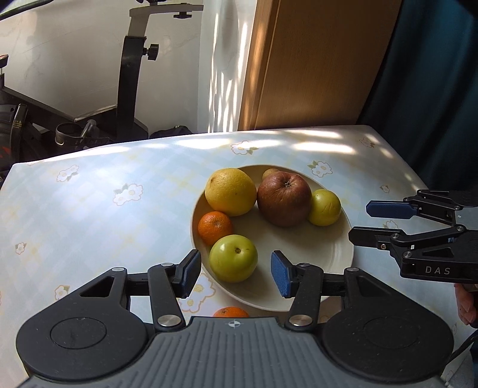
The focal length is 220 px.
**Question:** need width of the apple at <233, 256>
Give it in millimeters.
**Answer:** 47 millimeters

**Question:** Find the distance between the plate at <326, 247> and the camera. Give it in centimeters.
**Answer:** 26.1 centimeters

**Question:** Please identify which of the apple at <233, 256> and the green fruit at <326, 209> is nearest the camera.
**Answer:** the apple

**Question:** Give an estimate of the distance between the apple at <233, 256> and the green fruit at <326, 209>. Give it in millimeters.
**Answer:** 127 millimeters

